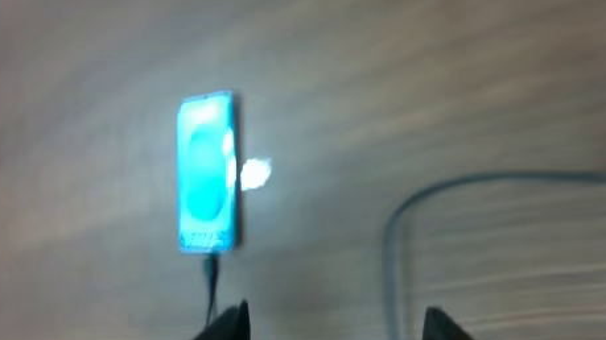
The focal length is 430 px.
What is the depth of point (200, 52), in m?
0.432
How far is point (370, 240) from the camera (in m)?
0.337
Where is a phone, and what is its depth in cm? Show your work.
Pixel: (209, 146)
Edge pixels: (206, 95), (210, 252)
Apparent size = sqrt((210 - 206)^2 + (252 - 95)^2) = 157 px
True size ≈ 15.0 cm
Depth = focal length * true size / apparent size = 430 * 15.0 / 157 = 41.1 cm
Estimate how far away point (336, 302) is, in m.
0.346
